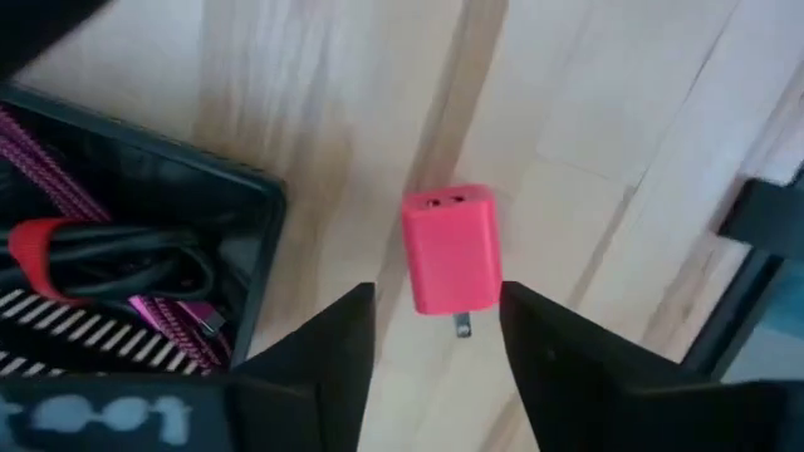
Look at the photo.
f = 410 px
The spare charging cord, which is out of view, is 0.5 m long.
how far left-right is the black bin near [152, 251] relative to the hand
Round it. Answer in a sentence.
Answer: The horizontal offset in the image from the tool tip to the black bin near [152, 251] is 10 cm to the left.
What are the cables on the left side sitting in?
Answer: The cables are in a black bin.
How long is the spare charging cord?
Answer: The spare charging cord is 0.5 m long.
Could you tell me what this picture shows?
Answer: A dark two-fingered gripper reaches toward a small pinkish-red block on a light wooden surface, with a black bin of cables to the left and part of another dark-edged object at the right.
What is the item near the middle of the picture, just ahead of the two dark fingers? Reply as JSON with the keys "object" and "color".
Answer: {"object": "small block-shaped item", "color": "pinkish red"}
Work out how far the gripper fingertips are from the red-pink block near [449, 246]. Round it. Answer in a sentence.
Answer: The red-pink block near [449, 246] is located 3 cm from the end effector's fingertips.
